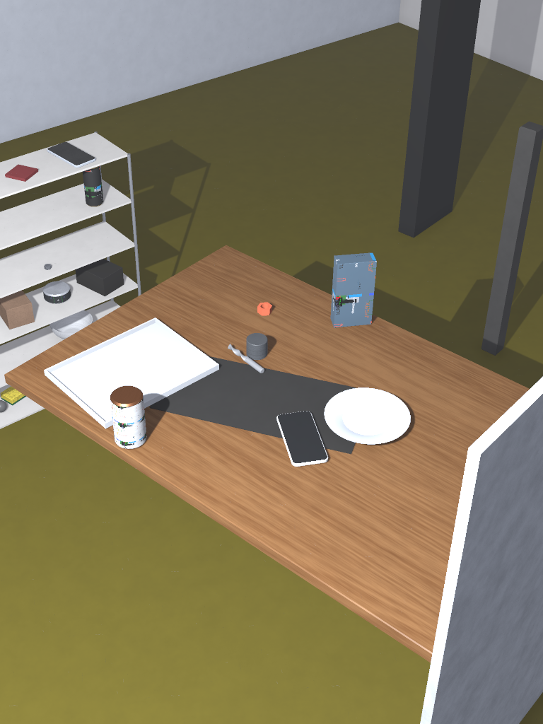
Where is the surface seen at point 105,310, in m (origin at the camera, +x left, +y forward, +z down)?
(0.563, 3.537, -0.174)

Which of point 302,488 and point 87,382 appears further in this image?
point 87,382

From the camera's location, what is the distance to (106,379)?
7.599 ft

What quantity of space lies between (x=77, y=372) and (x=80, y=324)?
3.764ft

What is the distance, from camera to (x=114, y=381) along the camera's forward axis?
2.311 metres

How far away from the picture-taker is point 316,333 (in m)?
2.471

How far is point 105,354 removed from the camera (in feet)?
7.832

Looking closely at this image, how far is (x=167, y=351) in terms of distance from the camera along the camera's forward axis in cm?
239.9

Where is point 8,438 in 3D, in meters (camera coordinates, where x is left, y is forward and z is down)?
(0.826, 3.264, 0.240)

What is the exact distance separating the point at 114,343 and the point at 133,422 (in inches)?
14.56

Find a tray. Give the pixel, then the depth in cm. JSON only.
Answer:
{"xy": [131, 363], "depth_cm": 236.2}

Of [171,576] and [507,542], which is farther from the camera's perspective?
[171,576]

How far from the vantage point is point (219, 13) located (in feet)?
17.448

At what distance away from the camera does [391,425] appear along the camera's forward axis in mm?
2204

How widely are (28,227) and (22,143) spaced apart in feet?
6.480

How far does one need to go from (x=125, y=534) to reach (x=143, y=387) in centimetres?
79.8

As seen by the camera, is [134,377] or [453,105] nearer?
[134,377]

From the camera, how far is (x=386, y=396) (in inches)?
89.17
